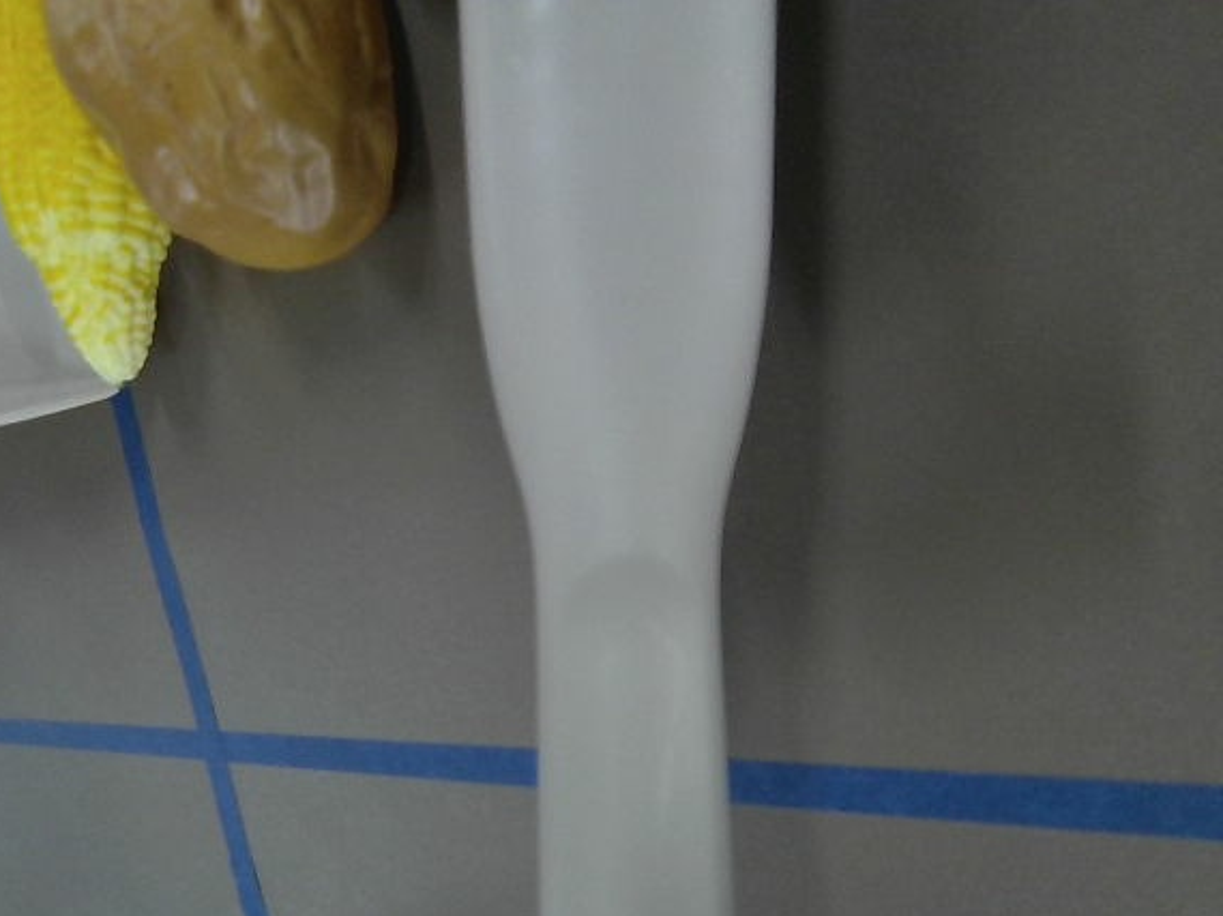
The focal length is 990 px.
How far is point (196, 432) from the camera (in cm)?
27.4
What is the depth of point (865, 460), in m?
0.18
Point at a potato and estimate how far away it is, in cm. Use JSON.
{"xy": [243, 110], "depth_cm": 17.6}
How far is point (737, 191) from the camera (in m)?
0.12
